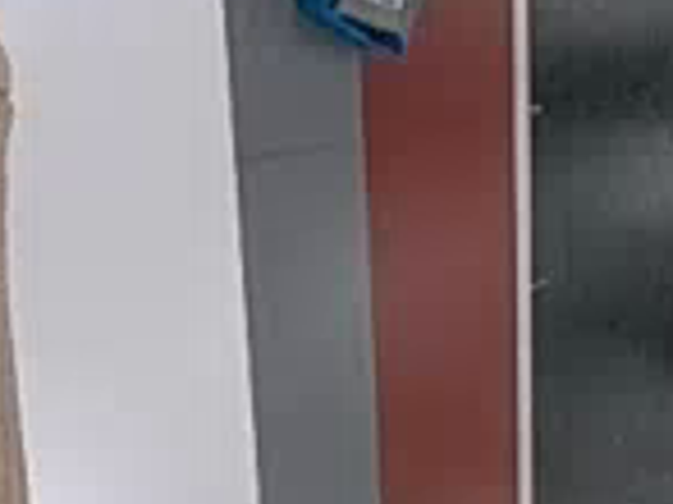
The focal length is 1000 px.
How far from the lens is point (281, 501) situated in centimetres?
204.6

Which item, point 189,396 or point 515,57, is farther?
point 515,57

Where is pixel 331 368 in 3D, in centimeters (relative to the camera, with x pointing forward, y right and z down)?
(216.8, -1.7, 25.5)

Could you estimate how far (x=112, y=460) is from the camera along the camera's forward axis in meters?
0.351

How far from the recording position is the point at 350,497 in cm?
228.1

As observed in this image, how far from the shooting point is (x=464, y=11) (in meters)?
2.623

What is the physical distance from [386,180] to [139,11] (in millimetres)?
1984

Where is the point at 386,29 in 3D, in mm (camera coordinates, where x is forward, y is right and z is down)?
(1989, 89, -432)

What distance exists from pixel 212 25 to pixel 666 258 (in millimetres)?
4306

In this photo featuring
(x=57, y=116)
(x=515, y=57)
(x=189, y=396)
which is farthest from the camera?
(x=515, y=57)

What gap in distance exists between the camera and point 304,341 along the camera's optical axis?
2.079m

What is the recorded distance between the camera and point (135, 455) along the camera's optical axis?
36.0 cm

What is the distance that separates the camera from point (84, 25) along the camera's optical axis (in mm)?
328

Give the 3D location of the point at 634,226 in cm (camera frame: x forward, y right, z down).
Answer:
(399.1, 112.0, -9.1)

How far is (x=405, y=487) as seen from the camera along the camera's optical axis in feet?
8.196

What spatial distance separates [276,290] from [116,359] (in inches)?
63.98

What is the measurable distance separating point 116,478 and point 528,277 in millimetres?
2792

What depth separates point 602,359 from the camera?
147.51 inches

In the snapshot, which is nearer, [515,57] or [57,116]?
[57,116]

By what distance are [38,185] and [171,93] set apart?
7.3 cm

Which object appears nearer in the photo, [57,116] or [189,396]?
[57,116]

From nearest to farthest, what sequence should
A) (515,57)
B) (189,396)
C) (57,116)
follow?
(57,116)
(189,396)
(515,57)

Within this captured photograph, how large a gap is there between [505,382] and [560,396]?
48.3 centimetres
